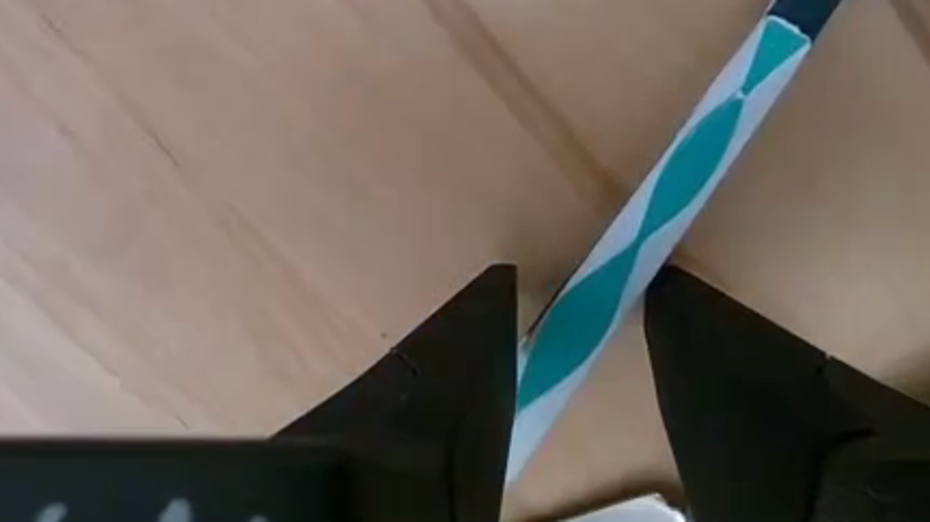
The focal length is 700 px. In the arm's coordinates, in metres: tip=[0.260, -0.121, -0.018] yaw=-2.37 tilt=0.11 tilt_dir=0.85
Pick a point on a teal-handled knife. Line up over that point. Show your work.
Teal-handled knife: pixel (691, 180)
Going straight down, the gripper lands at: (588, 308)
Error right in the picture: about 0.012 m
Error up in the picture: about 0.026 m
Picture right, in the arm's axes = (cos(yaw), sin(yaw)) = (cos(-2.37), sin(-2.37)) = (-0.717, -0.697)
Picture up, in the arm's axes = (-sin(yaw), cos(yaw)) = (0.697, -0.717)
Move = error right * picture right + error up * picture up = 0.012 * (-0.717, -0.697) + 0.026 * (0.697, -0.717) = (0.010, -0.027) m
Target = tip + move = (0.260, -0.121) + (0.010, -0.027) = (0.270, -0.148) m
Distance to move = sqrt(0.010^2 + (-0.027)^2) = 0.029 m
Lined up before the move (within 0.02 m)? 0.029 >= 0.02, so no
